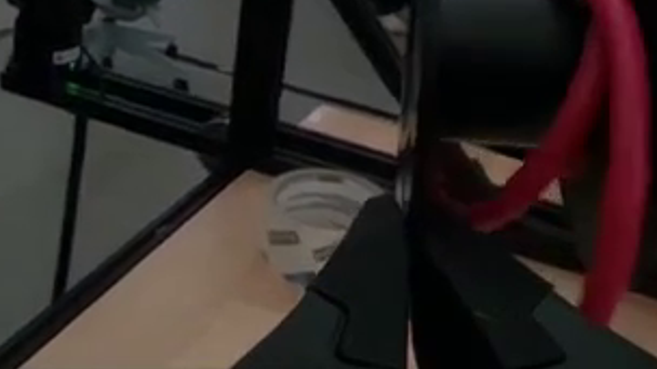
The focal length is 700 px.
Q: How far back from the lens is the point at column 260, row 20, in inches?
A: roughly 22.6 in
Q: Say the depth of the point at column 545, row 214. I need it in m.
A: roughly 0.603 m
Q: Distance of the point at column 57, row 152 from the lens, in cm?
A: roughly 208.5 cm
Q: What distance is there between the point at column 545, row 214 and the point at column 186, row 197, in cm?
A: roughly 30.3 cm
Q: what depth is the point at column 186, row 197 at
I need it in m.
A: roughly 0.586 m
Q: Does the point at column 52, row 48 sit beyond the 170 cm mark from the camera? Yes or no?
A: no
